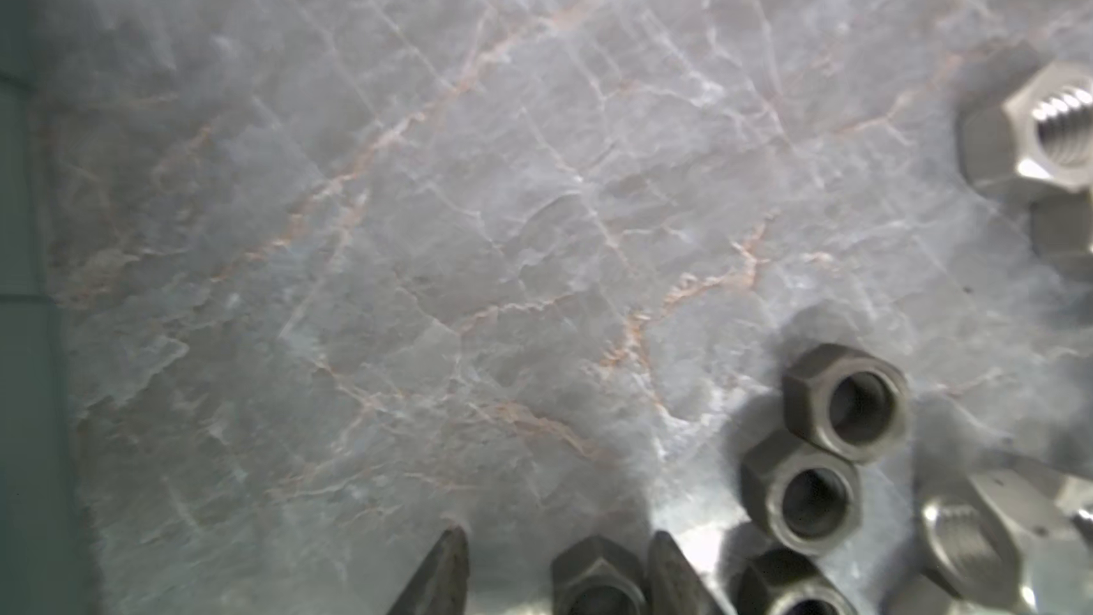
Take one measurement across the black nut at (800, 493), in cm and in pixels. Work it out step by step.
Real span ≈ 2.0 cm
Edge pixels: (777, 541), (822, 449)
Apparent span = √((822 − 777)² + (541 − 449)²) = 102 px
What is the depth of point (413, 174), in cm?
9.2
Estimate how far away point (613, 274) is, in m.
0.095
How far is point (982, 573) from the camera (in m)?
0.087
